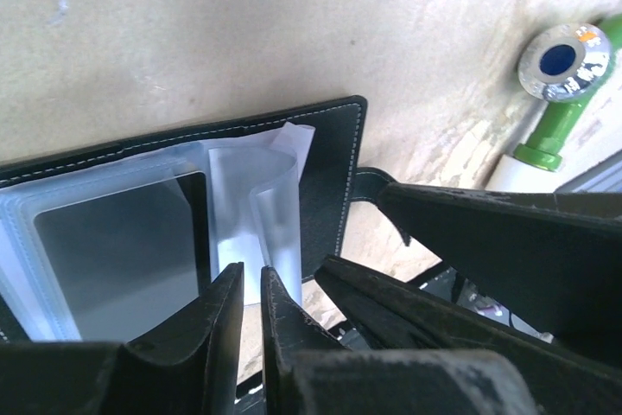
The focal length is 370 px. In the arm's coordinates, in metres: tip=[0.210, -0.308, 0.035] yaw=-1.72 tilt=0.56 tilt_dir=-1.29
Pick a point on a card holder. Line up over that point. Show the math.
Card holder: at (257, 220)
Going straight down, the gripper lands at: (240, 256)
Error right in the image ≈ 0.006 m
Error up in the image ≈ 0.018 m
Image right, in the arm's axes = (cos(yaw), sin(yaw)) = (cos(-1.72), sin(-1.72)) = (-0.149, -0.989)
Image up, in the arm's axes = (-sin(yaw), cos(yaw)) = (0.989, -0.149)
Move = error right × image right + error up × image up = 0.006 × (-0.149, -0.989) + 0.018 × (0.989, -0.149) = (0.017, -0.009) m
New position = tip + move = (0.210, -0.308) + (0.017, -0.009) = (0.227, -0.317) m
Length of the move = √(0.017² + (-0.009)²) = 0.019 m
Lined up already (within 0.02 m)? 0.019 < 0.02, so yes
